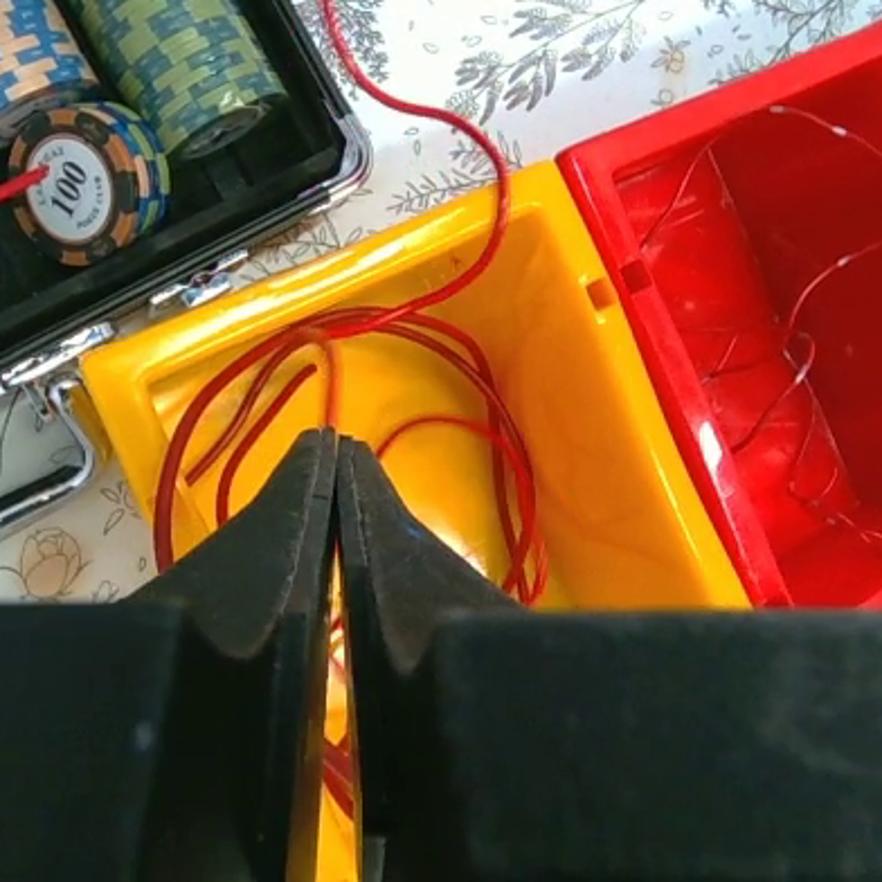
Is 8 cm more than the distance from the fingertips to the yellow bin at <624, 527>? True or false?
False

